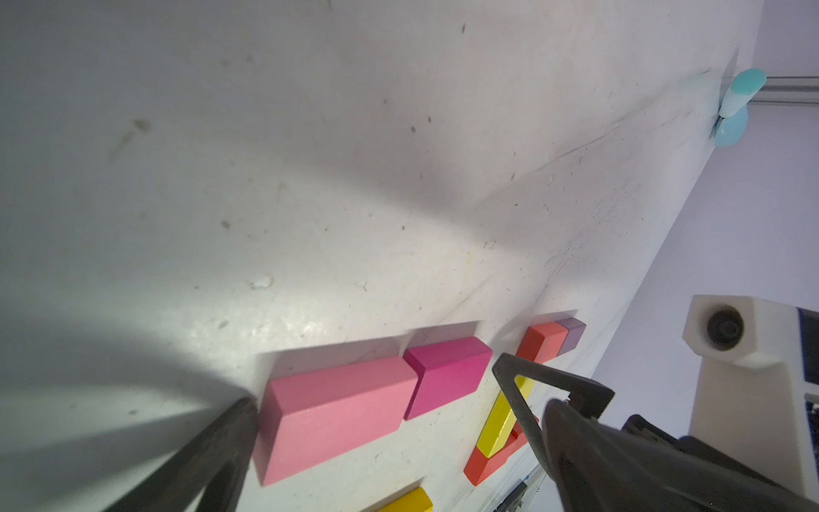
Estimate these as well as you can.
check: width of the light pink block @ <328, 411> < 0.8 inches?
no
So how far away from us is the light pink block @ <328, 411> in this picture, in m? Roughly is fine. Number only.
0.10
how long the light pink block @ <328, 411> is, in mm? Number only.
62
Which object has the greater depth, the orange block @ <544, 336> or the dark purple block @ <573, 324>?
dark purple block
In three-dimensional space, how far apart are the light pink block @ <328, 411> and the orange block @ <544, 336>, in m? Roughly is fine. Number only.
0.19
